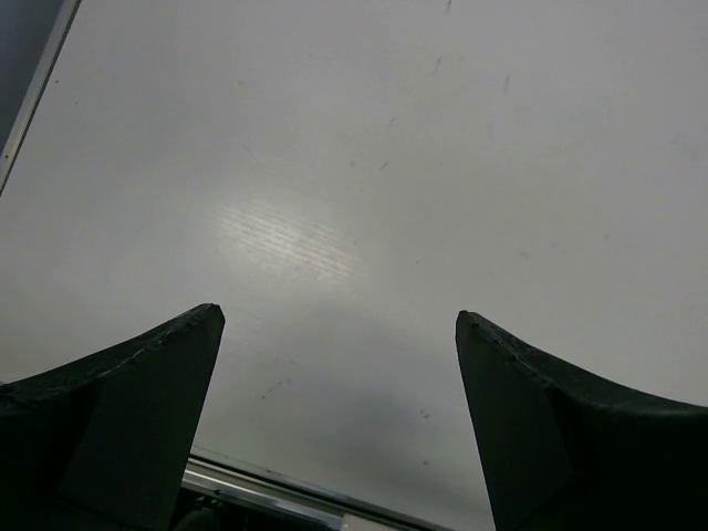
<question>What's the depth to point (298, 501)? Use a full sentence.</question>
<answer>Relative to the camera, point (298, 501) sits at a depth of 34.7 centimetres.</answer>
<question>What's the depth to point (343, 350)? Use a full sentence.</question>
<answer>Relative to the camera, point (343, 350) sits at a depth of 35.7 centimetres.</answer>
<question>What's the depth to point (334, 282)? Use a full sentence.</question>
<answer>Relative to the camera, point (334, 282) sits at a depth of 35.9 centimetres.</answer>
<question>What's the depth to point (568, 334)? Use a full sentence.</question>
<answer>Relative to the camera, point (568, 334) sits at a depth of 37.0 centimetres.</answer>
